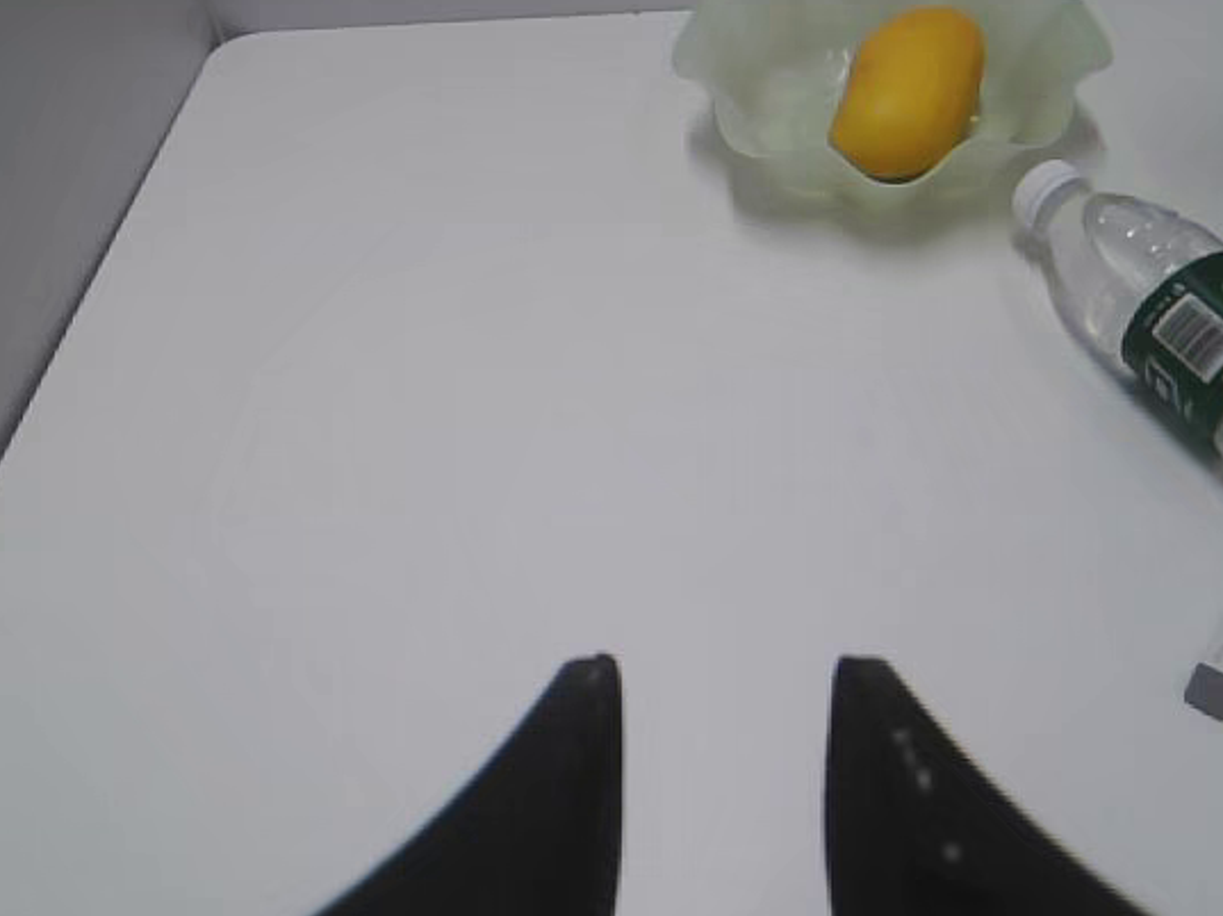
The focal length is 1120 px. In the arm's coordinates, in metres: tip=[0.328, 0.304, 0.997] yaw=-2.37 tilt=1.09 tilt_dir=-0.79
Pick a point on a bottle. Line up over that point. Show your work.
Bottle: at (1164, 306)
Going straight down, the gripper lands: below the image
Gap right in the image ≈ 0.171 m
Gap up in the image ≈ 0.272 m
Image right, in the arm's axes = (cos(yaw), sin(yaw)) = (cos(-2.37), sin(-2.37)) = (-0.717, -0.697)
Image up, in the arm's axes = (-sin(yaw), cos(yaw)) = (0.697, -0.717)
Move = gap right * image right + gap up * image up = 0.171 * (-0.717, -0.697) + 0.272 * (0.697, -0.717) = (0.067, -0.314) m
New position = tip + move = (0.328, 0.304) + (0.067, -0.314) = (0.395, -0.010) m
Length of the move = sqrt(0.067^2 + (-0.314)^2) = 0.321 m
Already lined up (within 0.02 m)? 0.321 >= 0.02, so no
